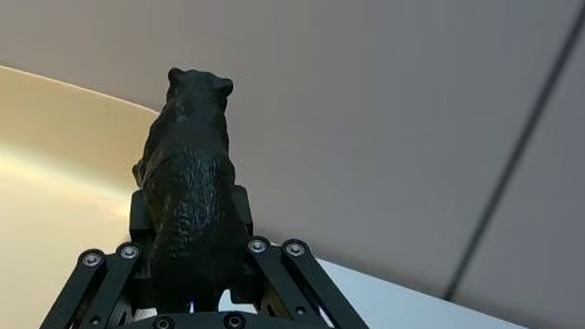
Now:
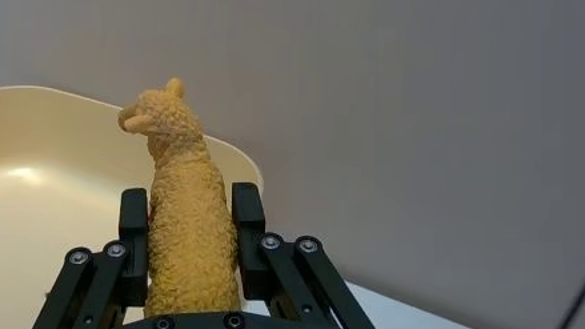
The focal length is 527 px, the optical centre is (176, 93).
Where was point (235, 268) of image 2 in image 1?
moved
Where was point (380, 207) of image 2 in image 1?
[300, 167]
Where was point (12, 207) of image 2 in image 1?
out of view
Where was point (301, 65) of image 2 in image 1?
[223, 30]
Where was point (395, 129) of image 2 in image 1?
[311, 90]
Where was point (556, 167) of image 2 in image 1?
[453, 120]
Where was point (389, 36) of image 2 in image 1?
out of view
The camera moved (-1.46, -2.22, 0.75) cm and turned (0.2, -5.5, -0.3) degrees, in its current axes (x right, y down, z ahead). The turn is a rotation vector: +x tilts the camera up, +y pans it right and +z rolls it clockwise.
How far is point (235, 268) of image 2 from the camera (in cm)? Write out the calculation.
Match in image 1: it moved, so can't triangulate
Depth ≈ 15.4 cm
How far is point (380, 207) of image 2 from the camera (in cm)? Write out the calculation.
Match in image 1: (300, 167)
Lens distortion: small
Without the rotation = (300, 167) rotated by (-0.2, 5.5, 0.3) degrees = (354, 172)
Shift in y = 172 - 207 = -35 px
Pixels from centre = 172 - 93 = 79 px
Depth = (focal length * move down - pixels from centre * move ahead) / shift = (527 * (-2.22) - 79 * 0.75) / (-35) = (-1169.94 - 59.25) / (-35) = -1229.19 / (-35) = 35.1 cm
